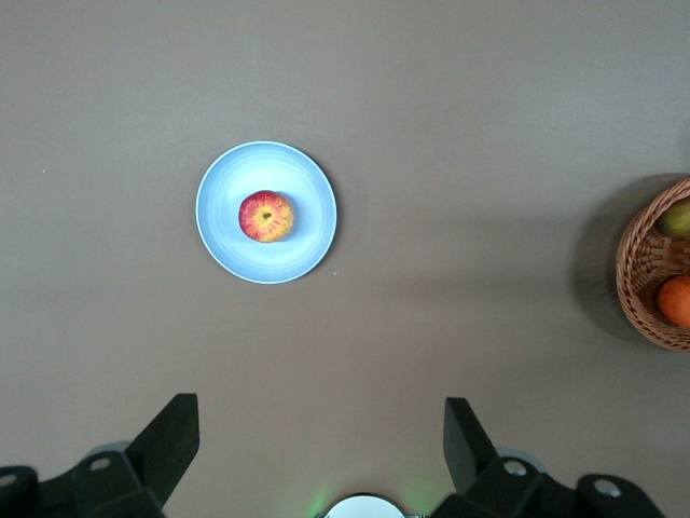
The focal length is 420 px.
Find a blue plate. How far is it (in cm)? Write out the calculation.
Position in the image: (254, 166)
Opposite edges: (266, 141), (266, 283)
Size in pixels = 283 − 141 = 142 px
True size ≈ 19.8 cm
Depth = focal length × true size ÷ size in pixels = 420 × 19.8 ÷ 142 = 58.6 cm
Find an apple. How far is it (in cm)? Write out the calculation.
Position in the image: (266, 215)
Opposite edges: (238, 216), (293, 216)
Size in pixels = 293 − 238 = 55 px
True size ≈ 7.1 cm
Depth = focal length × true size ÷ size in pixels = 420 × 7.1 ÷ 55 = 54.2 cm
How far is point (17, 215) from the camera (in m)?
0.627
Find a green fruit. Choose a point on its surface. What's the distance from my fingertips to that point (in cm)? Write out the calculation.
Where the fingertips would meet: at (322, 421), depth ≈ 16.4 cm
Green fruit: at (674, 221), depth ≈ 53.0 cm
Forward = object depth − fingertip depth = 53.0 − 16.4 = 36.6 cm
Right of the fingertips ≈ 42.8 cm
Down from the fingertips ≈ -11.6 cm
Distance = √(forward² + right² + down²) = √(36.6² + 42.8² + (-11.6)²) = 57.5 cm
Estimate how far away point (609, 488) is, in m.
0.095
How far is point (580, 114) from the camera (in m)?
0.555
